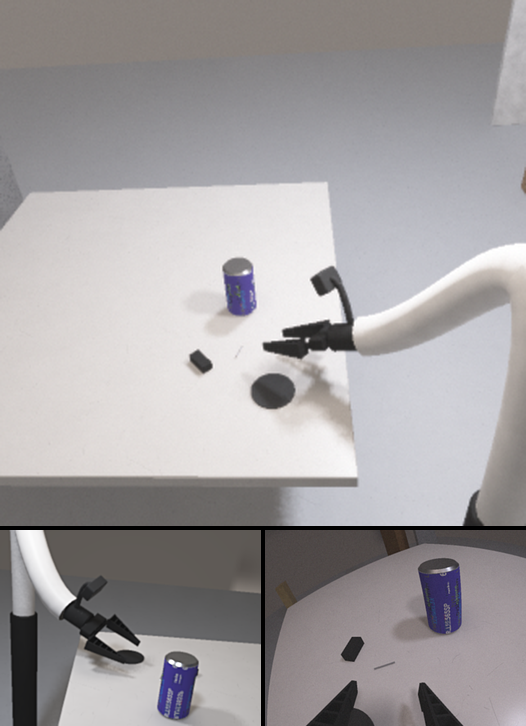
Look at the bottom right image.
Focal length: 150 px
Query: Need depth of the block at pixel (352,649) from the camera. Round it. Answer in a sentence.
Result: The distance between the lens and the block at pixel (352,649) is 28 cm.
Query: How far does the can at pixel (442,594) lie from the point of view of this shot? Round it. Answer in a sentence.
Result: The camera is separated from the can at pixel (442,594) by 22 cm.
Query: Is the distance from the camera to the point at (429,568) smaller than the distance from the camera to the point at (402,716)? Yes or no?
Result: No.
Query: How far is the can at pixel (442,594) to the point at (327,671)? Round it. Answer in a sentence.
Result: As the crow flies, the can at pixel (442,594) to the point at (327,671) is 25 cm.
Query: What's the depth of the point at (404,585) in this frame? Round it. Answer in a sentence.
Result: The camera depth at the point at (404,585) is 47 cm.
